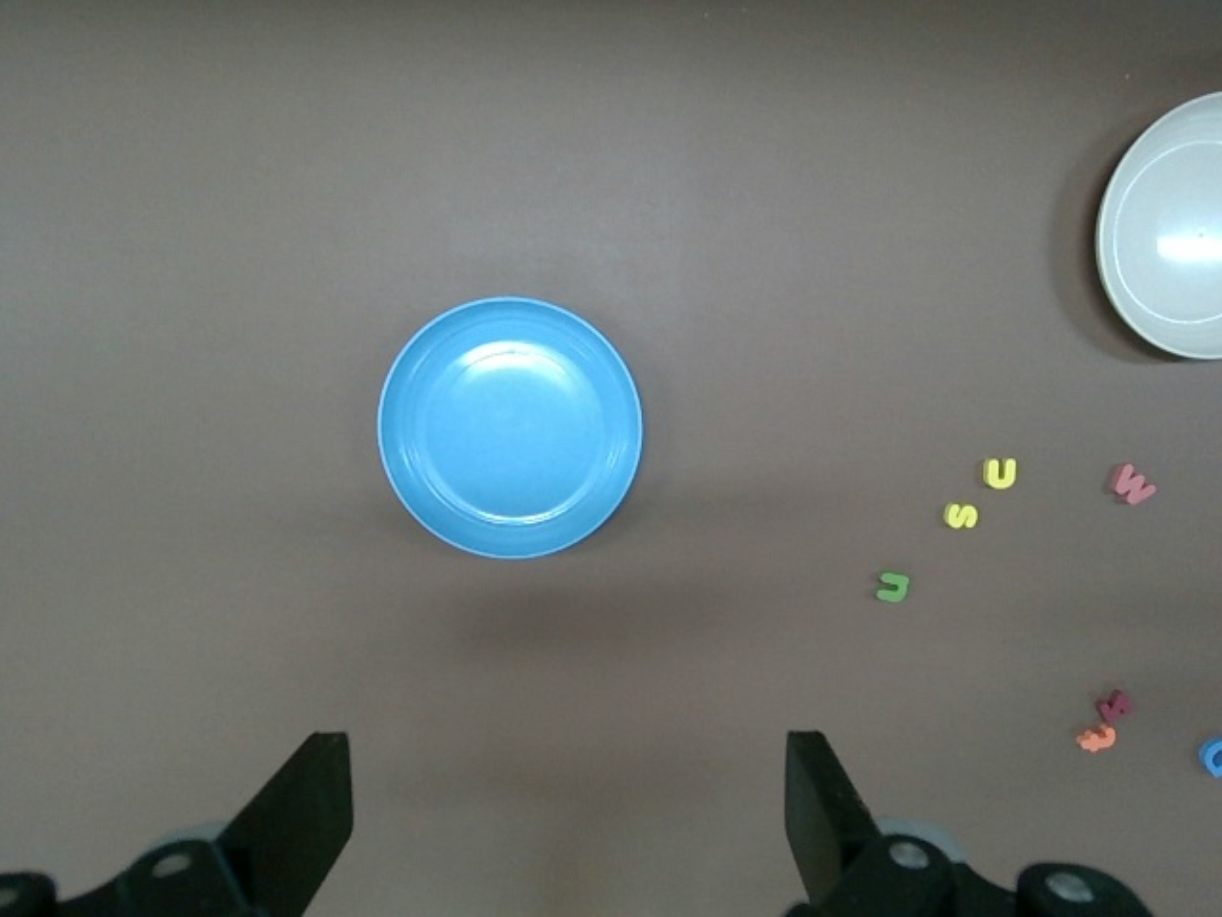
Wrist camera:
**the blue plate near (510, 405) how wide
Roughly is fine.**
8 inches.

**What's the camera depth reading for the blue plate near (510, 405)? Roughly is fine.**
23 inches.

